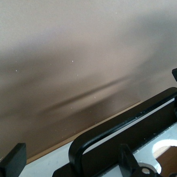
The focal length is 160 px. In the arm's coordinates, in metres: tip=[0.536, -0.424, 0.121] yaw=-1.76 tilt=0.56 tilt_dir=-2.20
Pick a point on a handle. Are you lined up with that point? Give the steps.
Handle: at (125, 122)
Where the gripper would land: (72, 147)
Offset right in the image ≈ 0.054 m
Offset up in the image ≈ 0.023 m
Image right, in the arm's axes = (cos(yaw), sin(yaw)) = (cos(-1.76), sin(-1.76)) = (-0.188, -0.982)
Image up, in the arm's axes = (-sin(yaw), cos(yaw)) = (0.982, -0.188)
Move = offset right · image right + offset up · image up = 0.054 · (-0.188, -0.982) + 0.023 · (0.982, -0.188) = (0.012, -0.057) m
Goal = tip + move = (0.536, -0.424) + (0.012, -0.057) = (0.548, -0.481) m
Length of the move = √(0.012² + (-0.057)²) = 0.058 m
Lined up (within 0.02 m)? 0.058 ≥ 0.02, so no
